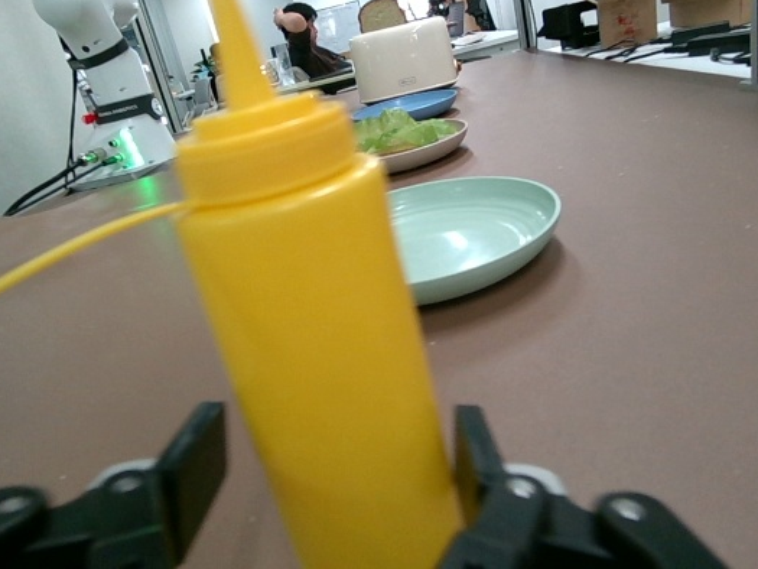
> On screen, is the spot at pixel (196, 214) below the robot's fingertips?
No.
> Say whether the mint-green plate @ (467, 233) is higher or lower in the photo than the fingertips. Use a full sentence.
In the photo, the mint-green plate @ (467, 233) appears higher than the fingertips.
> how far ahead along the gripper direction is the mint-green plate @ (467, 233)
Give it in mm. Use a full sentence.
Along where the gripper points, the separation between its tips and the mint-green plate @ (467, 233) is 255 mm.
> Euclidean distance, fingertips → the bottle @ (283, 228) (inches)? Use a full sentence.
The straight-line distance between the gripper tips and the bottle @ (283, 228) is 3.4 in.
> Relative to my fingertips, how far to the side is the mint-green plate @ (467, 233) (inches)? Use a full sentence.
The lateral move that lines the hand up with the mint-green plate @ (467, 233) is 3.1 in to the right.
